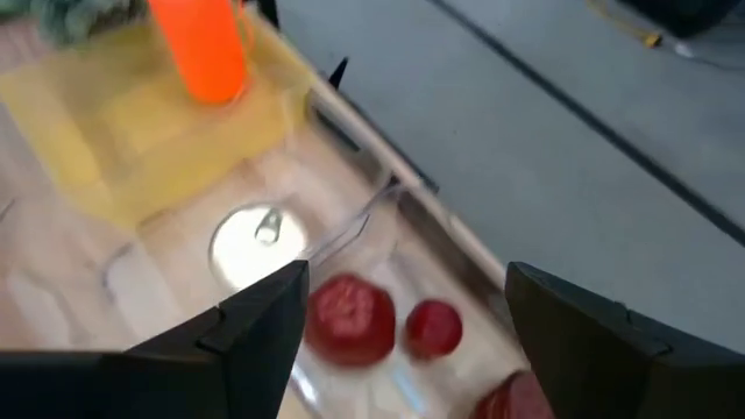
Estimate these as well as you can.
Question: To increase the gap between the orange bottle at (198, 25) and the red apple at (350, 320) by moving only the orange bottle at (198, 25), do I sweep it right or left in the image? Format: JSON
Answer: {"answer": "left"}

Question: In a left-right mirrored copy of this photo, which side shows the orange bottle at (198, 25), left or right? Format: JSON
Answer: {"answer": "right"}

